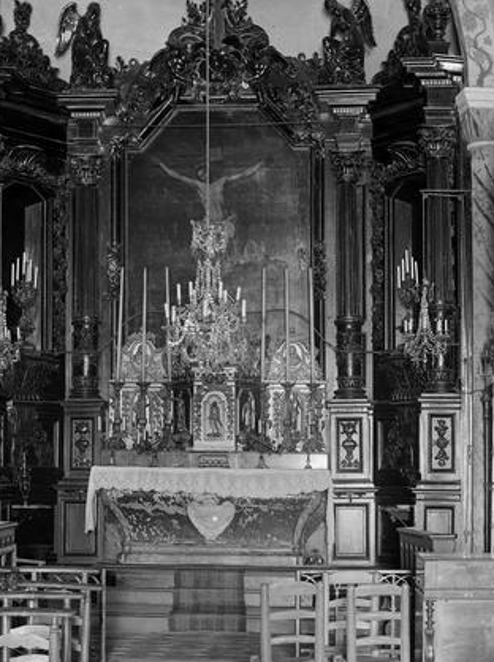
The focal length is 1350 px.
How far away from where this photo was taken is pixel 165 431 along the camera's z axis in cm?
1458

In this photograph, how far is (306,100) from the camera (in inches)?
598

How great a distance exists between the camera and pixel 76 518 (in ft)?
47.8

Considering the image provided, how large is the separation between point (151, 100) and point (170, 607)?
588cm

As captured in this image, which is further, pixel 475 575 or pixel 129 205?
pixel 129 205

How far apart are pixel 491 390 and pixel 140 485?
12.0ft

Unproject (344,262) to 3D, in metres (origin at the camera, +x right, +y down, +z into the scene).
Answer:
(1.08, -0.76, 14.94)

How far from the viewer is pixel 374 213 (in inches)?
597

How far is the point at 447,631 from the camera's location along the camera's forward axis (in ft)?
26.2

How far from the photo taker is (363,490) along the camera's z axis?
14.5 meters

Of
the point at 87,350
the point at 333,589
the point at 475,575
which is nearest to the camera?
the point at 475,575

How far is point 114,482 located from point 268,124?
15.8 ft

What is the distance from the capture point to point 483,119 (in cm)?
1418

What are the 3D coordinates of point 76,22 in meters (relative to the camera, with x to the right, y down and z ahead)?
(-1.93, -3.50, 15.33)

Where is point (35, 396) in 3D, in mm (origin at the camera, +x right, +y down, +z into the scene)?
(-2338, 726, 14832)

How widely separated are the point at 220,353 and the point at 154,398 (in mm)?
2632

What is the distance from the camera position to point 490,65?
559 inches

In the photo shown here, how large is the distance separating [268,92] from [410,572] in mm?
6847

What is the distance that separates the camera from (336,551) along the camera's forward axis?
1444cm

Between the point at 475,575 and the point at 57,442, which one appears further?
the point at 57,442

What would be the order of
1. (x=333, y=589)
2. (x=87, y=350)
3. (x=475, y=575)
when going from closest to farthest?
1. (x=475, y=575)
2. (x=333, y=589)
3. (x=87, y=350)

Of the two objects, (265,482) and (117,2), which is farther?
(117,2)

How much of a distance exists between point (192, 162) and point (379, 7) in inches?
108
